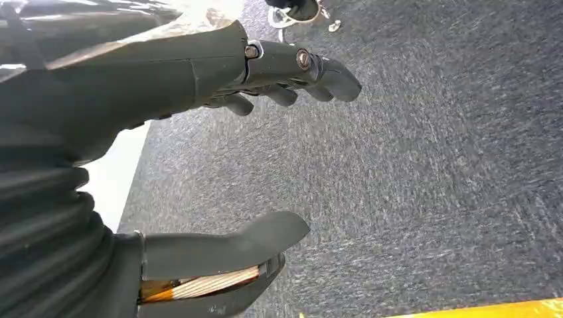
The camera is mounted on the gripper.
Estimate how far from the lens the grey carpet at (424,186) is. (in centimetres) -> 55.4 cm
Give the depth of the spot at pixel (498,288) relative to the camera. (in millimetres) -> 424 mm
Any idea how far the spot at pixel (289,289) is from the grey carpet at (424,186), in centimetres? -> 36.1 cm
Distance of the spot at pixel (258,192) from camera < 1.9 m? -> yep
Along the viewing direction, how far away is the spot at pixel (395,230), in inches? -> 21.8 in
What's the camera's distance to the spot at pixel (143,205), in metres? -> 1.260 m
